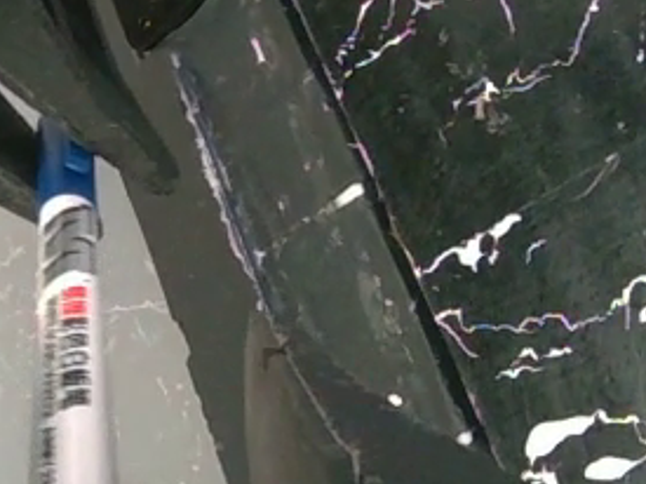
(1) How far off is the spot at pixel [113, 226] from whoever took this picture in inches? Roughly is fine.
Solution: Roughly 19 inches
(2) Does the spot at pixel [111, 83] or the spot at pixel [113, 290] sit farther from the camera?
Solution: The spot at pixel [113, 290]
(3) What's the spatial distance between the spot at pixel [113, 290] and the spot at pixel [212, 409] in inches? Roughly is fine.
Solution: Roughly 3 inches
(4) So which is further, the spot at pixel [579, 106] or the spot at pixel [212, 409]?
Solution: The spot at pixel [212, 409]
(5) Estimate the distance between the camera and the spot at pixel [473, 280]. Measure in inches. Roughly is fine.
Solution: Roughly 14 inches
